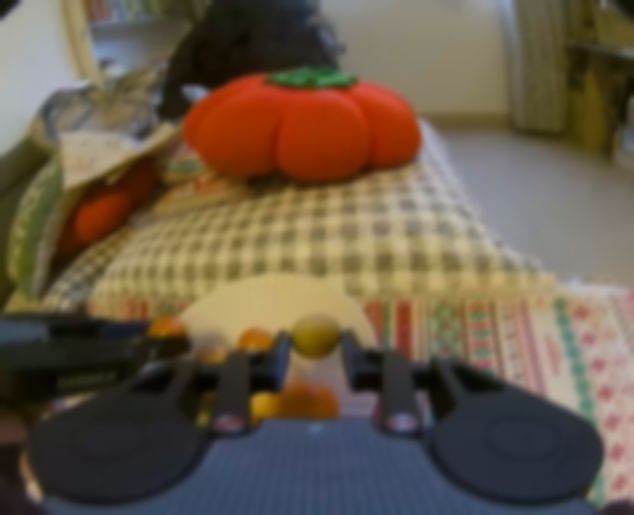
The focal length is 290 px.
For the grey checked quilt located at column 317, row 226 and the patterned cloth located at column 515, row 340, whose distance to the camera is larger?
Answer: the grey checked quilt
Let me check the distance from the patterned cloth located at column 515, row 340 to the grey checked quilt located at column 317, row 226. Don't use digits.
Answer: twenty centimetres
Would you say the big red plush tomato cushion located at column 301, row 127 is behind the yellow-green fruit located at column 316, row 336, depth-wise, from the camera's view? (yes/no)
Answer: yes
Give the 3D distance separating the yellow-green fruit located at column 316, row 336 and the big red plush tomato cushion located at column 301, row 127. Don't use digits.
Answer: twenty-four centimetres
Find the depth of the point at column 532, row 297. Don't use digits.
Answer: twenty-one centimetres
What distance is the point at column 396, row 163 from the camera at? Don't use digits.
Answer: thirty-four centimetres
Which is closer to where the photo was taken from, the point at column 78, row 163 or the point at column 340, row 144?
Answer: the point at column 340, row 144
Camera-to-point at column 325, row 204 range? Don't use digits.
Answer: thirty centimetres
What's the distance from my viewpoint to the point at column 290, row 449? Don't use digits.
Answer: five centimetres
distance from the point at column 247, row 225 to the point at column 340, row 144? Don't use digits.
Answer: thirteen centimetres
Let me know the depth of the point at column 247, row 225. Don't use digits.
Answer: thirty-one centimetres
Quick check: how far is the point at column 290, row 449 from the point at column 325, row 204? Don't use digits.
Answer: twenty-seven centimetres
